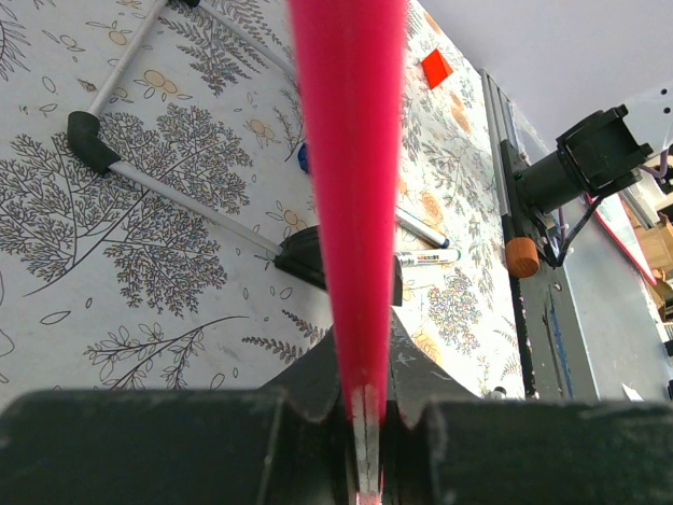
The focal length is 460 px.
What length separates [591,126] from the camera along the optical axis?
0.475 meters

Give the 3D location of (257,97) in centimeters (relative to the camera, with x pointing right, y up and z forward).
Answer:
(-4.8, 9.6, 29.1)

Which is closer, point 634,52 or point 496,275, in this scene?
point 496,275

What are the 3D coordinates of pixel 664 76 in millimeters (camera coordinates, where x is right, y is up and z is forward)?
(560, 300, 741)

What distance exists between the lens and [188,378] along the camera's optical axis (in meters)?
0.177

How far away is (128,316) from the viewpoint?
0.173 meters

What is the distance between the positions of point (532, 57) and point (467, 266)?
55.2 centimetres

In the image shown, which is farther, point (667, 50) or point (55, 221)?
point (667, 50)

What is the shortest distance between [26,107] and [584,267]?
25.94 inches

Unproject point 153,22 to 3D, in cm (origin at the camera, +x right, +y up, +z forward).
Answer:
(-9.7, 12.3, 25.6)

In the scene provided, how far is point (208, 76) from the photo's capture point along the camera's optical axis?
267 millimetres

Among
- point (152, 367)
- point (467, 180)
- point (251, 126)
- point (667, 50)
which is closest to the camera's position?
point (152, 367)

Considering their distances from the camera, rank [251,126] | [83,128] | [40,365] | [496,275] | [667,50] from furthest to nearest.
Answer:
[667,50] → [496,275] → [251,126] → [83,128] → [40,365]

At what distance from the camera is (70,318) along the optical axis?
0.160 metres

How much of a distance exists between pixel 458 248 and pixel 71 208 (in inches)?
11.37

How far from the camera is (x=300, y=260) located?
23.6cm

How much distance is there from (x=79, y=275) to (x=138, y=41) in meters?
0.136

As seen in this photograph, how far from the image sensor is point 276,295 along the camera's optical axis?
0.225 meters

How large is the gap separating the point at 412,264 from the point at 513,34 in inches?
23.67

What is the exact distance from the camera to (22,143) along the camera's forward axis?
6.96 inches

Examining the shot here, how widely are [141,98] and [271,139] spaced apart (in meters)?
0.076

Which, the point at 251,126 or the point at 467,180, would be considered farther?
the point at 467,180

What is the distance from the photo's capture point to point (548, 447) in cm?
3.0
